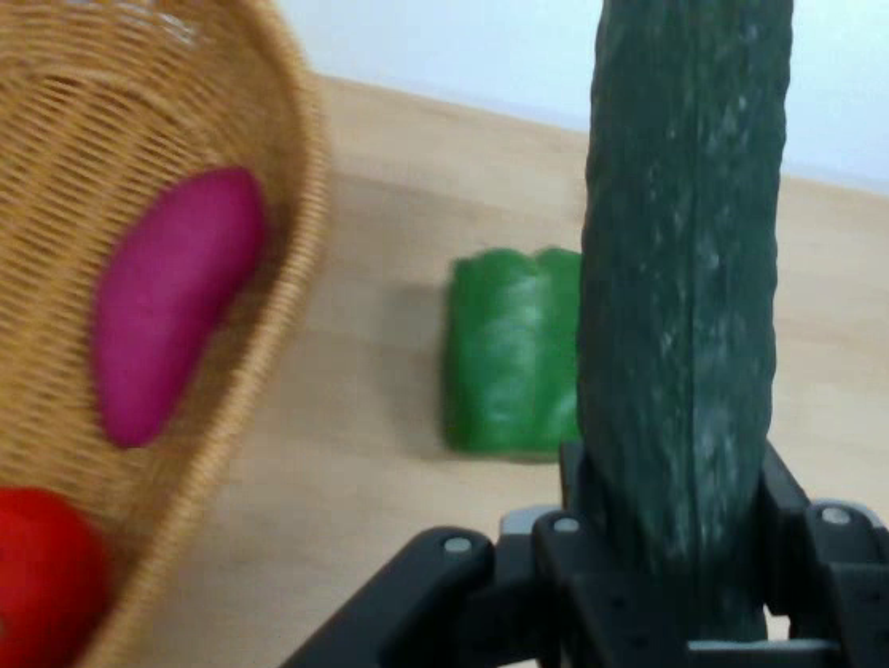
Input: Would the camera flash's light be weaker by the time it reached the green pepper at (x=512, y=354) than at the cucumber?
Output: yes
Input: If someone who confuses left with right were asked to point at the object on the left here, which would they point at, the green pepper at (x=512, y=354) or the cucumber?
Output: the cucumber
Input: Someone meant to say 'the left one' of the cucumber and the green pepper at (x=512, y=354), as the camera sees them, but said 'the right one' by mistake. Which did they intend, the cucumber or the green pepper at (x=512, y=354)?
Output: the green pepper
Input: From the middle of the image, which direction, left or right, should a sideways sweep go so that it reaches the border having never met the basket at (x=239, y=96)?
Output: right
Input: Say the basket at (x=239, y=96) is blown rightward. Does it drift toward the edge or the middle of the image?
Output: the middle
